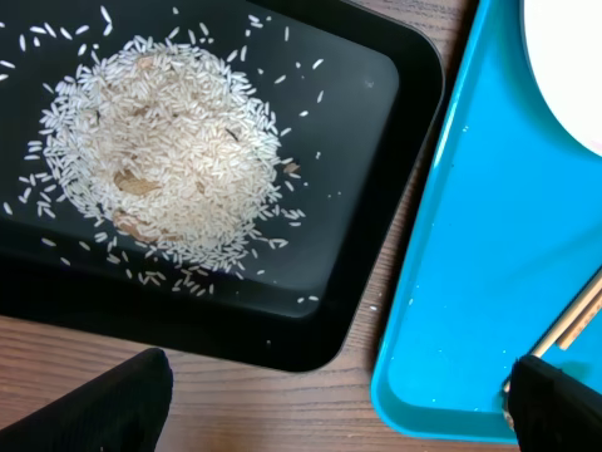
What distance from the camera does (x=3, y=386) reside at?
0.912 feet

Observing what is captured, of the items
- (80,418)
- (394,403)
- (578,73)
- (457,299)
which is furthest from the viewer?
(394,403)

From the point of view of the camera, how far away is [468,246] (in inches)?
9.70

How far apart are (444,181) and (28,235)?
0.770 ft

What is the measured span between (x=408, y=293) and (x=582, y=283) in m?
0.124

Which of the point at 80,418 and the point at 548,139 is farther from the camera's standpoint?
the point at 548,139

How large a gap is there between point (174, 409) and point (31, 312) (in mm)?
122

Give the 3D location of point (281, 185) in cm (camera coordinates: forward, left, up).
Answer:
(23.1, 1.0, 2.3)

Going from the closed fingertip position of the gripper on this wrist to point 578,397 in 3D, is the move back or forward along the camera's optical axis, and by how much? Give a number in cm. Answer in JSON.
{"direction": "back", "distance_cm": 2.8}

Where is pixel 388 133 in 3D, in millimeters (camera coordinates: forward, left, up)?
(219, -48, 50)

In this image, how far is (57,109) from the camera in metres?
0.214

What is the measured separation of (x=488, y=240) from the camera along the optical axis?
245mm

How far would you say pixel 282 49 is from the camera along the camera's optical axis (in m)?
0.206

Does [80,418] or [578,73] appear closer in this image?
[80,418]

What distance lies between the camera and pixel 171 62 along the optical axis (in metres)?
0.205

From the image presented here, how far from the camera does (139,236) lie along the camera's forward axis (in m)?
0.237

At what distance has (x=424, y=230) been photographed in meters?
0.237

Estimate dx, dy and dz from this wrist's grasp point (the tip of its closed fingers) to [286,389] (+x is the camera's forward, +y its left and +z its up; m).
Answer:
(0.192, 0.018, -0.080)

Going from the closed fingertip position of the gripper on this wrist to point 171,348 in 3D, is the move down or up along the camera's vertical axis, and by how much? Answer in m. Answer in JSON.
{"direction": "down", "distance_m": 0.030}

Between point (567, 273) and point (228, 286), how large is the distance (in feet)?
0.726

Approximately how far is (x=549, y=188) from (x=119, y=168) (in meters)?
0.244

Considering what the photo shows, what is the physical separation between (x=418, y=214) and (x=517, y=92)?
0.087m

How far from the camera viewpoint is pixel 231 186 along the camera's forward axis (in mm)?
224

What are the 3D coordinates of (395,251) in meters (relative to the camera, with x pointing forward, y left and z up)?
(0.249, -0.059, -0.016)

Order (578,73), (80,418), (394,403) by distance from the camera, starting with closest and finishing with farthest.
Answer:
(80,418), (578,73), (394,403)

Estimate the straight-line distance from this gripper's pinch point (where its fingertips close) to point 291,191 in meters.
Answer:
0.148

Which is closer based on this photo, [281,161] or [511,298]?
[281,161]
